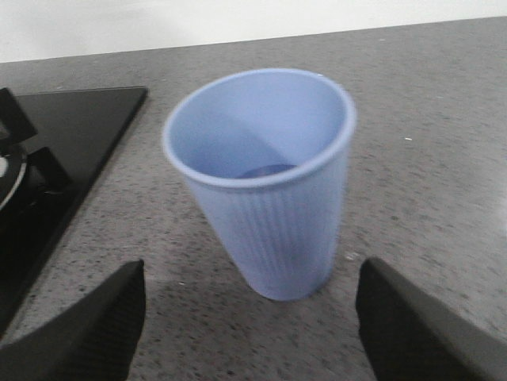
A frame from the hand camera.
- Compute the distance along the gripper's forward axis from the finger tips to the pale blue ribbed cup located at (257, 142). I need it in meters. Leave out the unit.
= 0.112
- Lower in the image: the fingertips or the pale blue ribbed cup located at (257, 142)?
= the fingertips
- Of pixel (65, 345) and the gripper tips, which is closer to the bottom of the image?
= pixel (65, 345)
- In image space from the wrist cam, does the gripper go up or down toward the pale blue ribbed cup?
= up
